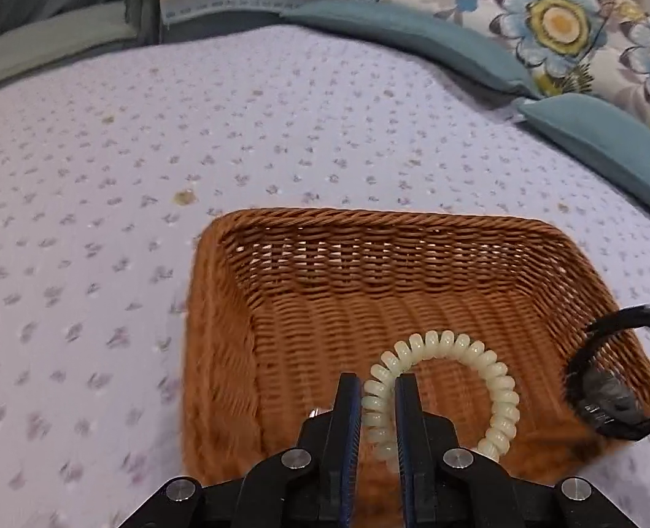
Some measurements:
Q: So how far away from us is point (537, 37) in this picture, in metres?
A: About 0.681 metres.
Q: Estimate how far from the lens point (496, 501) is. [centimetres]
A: About 5.8 centimetres.
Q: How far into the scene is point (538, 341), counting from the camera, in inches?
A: About 10.2 inches.
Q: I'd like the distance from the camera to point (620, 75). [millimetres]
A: About 585 millimetres.
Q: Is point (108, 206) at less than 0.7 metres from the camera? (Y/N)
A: Y.
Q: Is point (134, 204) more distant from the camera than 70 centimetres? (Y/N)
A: N.
